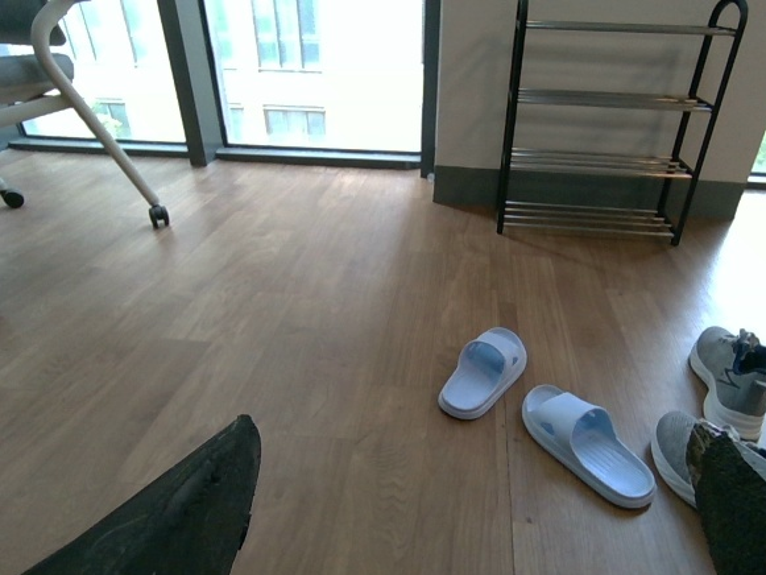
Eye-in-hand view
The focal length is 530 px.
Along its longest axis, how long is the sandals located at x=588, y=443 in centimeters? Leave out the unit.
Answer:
22.1
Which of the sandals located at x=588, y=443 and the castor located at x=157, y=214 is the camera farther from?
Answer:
castor
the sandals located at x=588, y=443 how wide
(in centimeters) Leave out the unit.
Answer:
9.1
